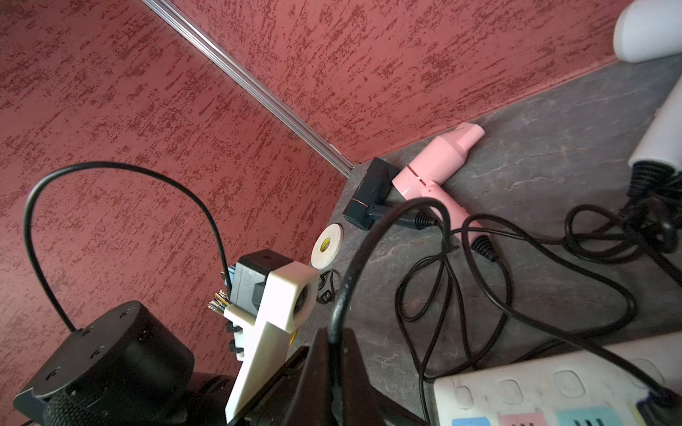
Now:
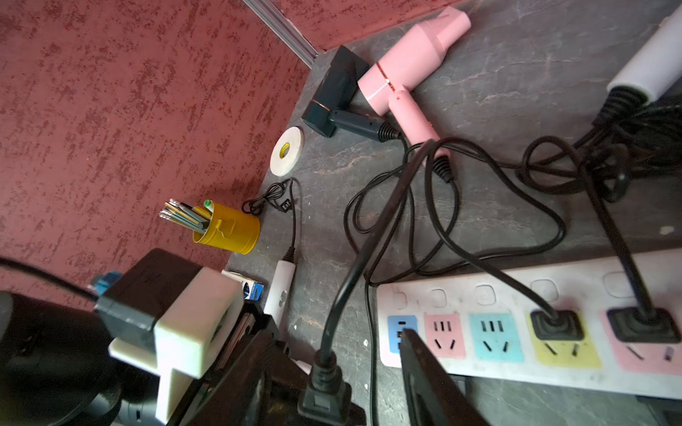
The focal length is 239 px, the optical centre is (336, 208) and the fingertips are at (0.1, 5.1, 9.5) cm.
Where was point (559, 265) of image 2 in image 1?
[651, 338]
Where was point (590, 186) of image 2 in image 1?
[643, 242]
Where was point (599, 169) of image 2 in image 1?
[646, 227]
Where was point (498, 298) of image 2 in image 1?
[587, 387]
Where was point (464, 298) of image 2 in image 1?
[543, 390]
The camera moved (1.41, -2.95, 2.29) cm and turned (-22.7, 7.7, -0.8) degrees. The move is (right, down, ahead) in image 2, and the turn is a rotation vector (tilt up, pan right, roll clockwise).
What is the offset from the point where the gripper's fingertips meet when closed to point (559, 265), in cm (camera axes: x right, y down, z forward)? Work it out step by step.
In image 1: (651, 338)
Lens distortion: small
Corrected for the turn = (651, 338) rotated by (22.7, -7.7, 0.8) degrees = (549, 226)
Shift in y = 226 - 265 = -39 px
Pixels from centre = 226 - 208 = 18 px
Depth = (focal length · move down - pixels from centre · move ahead) / shift = (239 · (-2.95) - 18 · 2.29) / (-39) = (-705.05 - 41.22) / (-39) = -746.27 / (-39) = 19.1 cm
Right of the camera ≈ 17.9 cm
Down from the camera ≈ 4.2 cm
Offset = (right, down, depth) - fingertips = (17.9, 4.2, 19.1) - (0.1, 5.1, 9.5) = (17.8, -0.9, 9.6) cm
If I closed now, would that point be between the fingertips? no
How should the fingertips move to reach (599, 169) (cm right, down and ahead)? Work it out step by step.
In image 1: (646, 227)
Lens distortion: small, but non-square pixels can throw off triangulation
Estimated depth ≈ 15.5 cm
Right of the camera = (x - centre x) · depth / focal length = (599 - 336) · 15.5 / 239 = 17.1 cm
Down from the camera = (y - centre y) · depth / focal length = (169 - 208) · 15.5 / 239 = -2.5 cm
Offset = (right, down, depth) - fingertips = (17.1, -2.5, 15.5) - (0.1, 5.1, 9.5) = (17.0, -7.6, 6.0) cm
If I closed now, would that point be between the fingertips? no
